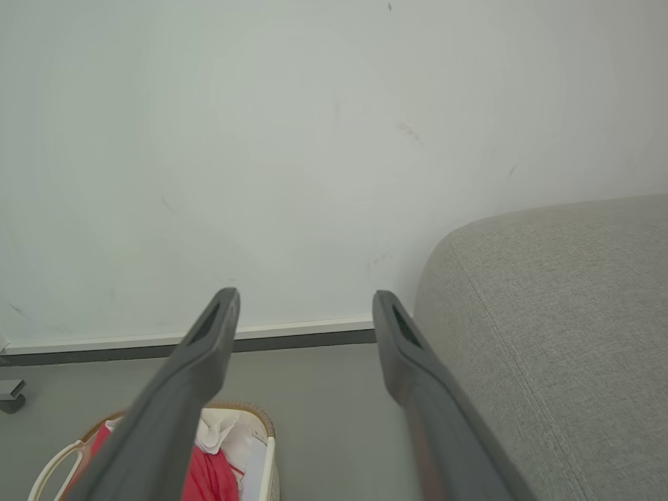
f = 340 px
> which one is more distant the spot at pixel (141, 319) or the spot at pixel (350, 221)
A. the spot at pixel (141, 319)
B. the spot at pixel (350, 221)
A
> What's the distance to the spot at pixel (529, 200) from the camera position?
A. 123.9 centimeters
B. 261.4 centimeters
C. 551.6 centimeters
D. 58.7 centimeters
D
> Between the spot at pixel (37, 71) and the spot at pixel (587, 387), which is nearer the lens?
A. the spot at pixel (37, 71)
B. the spot at pixel (587, 387)
B
> please estimate depth for the spot at pixel (147, 66)
A. 17.2 centimeters
B. 84.0 centimeters
C. 29.1 centimeters
D. 49.5 centimeters
D
> Can you estimate how far the spot at pixel (350, 221) is from the spot at pixel (141, 319)?
A. 16.2 centimeters
B. 29.1 centimeters
C. 52.3 centimeters
C
